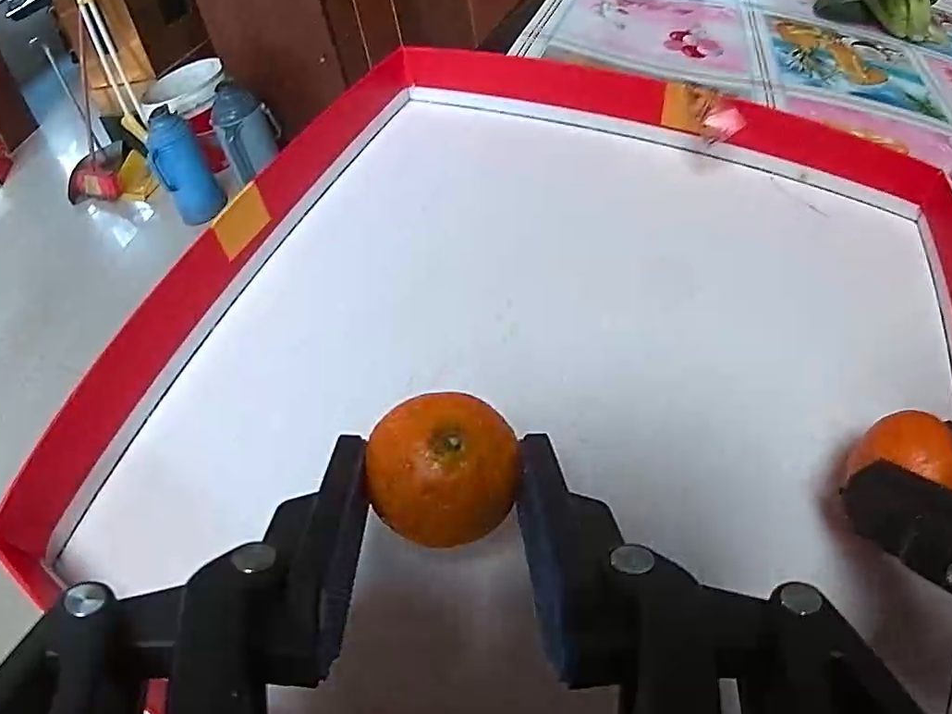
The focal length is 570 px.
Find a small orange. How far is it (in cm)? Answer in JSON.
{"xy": [442, 453], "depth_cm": 10.2}
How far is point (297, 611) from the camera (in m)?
0.069
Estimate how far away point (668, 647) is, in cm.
5.8
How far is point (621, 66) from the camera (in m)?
0.292
